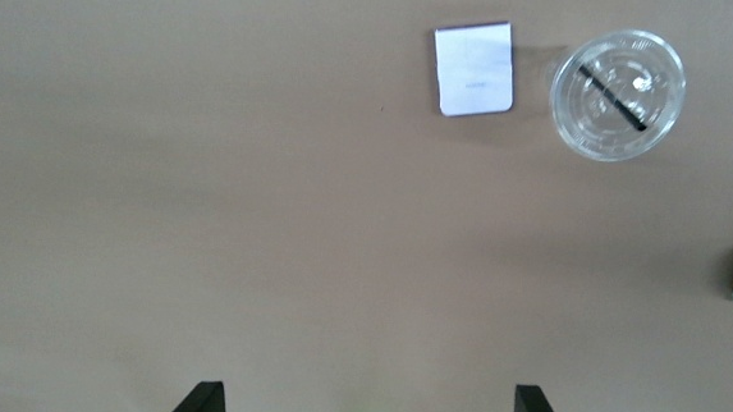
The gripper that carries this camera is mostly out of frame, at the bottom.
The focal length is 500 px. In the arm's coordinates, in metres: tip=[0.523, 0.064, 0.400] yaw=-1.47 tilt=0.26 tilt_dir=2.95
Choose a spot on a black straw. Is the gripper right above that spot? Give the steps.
Black straw: at (585, 71)
Where the gripper would land: (421, 140)
Error right in the picture ≈ 0.128 m
Error up in the picture ≈ 0.084 m
Picture right, in the arm's axes = (cos(yaw), sin(yaw)) = (cos(-1.47), sin(-1.47)) = (0.101, -0.995)
Picture up, in the arm's axes = (-sin(yaw), cos(yaw)) = (0.995, 0.101)
Move = error right × picture right + error up × picture up = 0.128 × (0.101, -0.995) + 0.084 × (0.995, 0.101) = (0.097, -0.119) m
Target = tip + move = (0.523, 0.064) + (0.097, -0.119) = (0.620, -0.055) m
Distance to move = √(0.097² + (-0.119)²) = 0.154 m
Lined up (within 0.02 m)? 0.154 ≥ 0.02, so no
